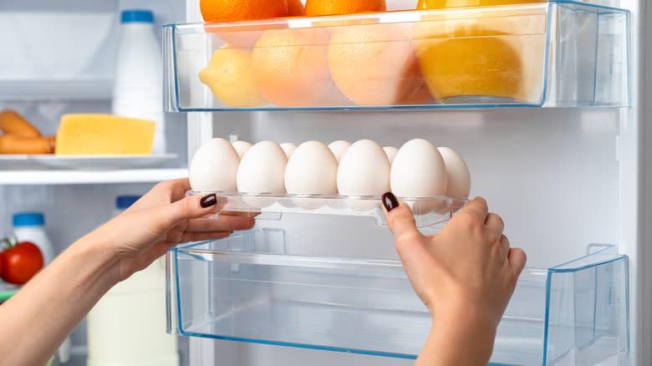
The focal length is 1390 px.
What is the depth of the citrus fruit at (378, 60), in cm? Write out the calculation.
Edges: (327, 65), (418, 65)
Actual span ≈ 7.9 cm
Apparent span = 418 − 327 = 91 px
Distance from the camera = focal length × actual span / apparent span = 1390 × 7.9 / 91 = 120.7 cm
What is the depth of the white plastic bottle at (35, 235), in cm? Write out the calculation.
Edges: (30, 211), (44, 266)
Actual span ≈ 7.3 cm
Apparent span = √((44 − 30)² + (266 − 211)²) = 57 px
Distance from the camera = focal length × actual span / apparent span = 1390 × 7.3 / 57 = 178.0 cm
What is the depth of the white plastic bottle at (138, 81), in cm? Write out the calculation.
Edges: (147, 9), (153, 153)
Actual span ≈ 17.8 cm
Apparent span = √((153 − 147)² + (153 − 9)²) = 144 px
Distance from the camera = focal length × actual span / apparent span = 1390 × 17.8 / 144 = 171.8 cm
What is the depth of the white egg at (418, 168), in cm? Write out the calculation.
Edges: (418, 138), (418, 197)
Actual span ≈ 5.0 cm
Apparent span = 197 − 138 = 59 px
Distance from the camera = focal length × actual span / apparent span = 1390 × 5.0 / 59 = 117.8 cm
